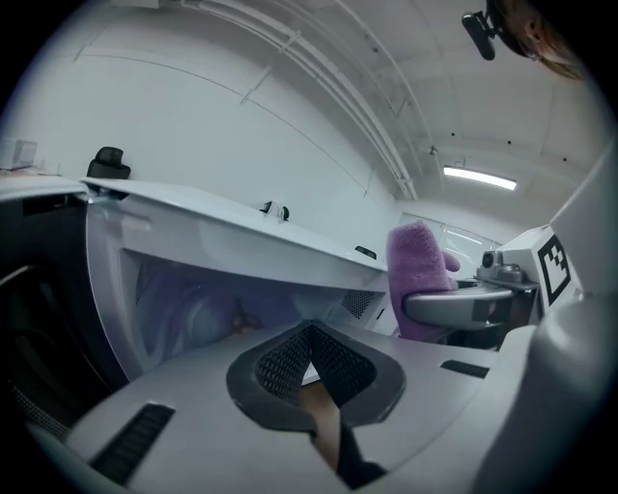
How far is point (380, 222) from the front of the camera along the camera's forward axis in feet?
10.655

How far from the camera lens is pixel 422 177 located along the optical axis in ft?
9.566

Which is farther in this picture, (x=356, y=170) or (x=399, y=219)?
(x=399, y=219)

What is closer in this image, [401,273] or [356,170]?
[401,273]

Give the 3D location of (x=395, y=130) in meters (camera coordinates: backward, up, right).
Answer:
(-2.115, 2.294, 1.667)

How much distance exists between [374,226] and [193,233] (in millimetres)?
3479

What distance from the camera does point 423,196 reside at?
2950 mm

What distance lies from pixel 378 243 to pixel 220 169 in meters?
3.503

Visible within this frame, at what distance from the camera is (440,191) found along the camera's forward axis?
264.2cm

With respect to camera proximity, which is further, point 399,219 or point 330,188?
point 399,219

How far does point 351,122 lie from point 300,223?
6.577 ft

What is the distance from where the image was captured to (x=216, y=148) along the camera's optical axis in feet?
4.003

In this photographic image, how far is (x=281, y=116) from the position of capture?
143.9 cm

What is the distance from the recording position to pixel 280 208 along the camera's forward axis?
1.793 meters

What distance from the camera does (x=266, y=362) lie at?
0.061 meters

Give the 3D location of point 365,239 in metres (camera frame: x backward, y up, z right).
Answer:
(-3.104, 0.206, 1.247)

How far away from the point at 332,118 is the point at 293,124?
29.01 inches
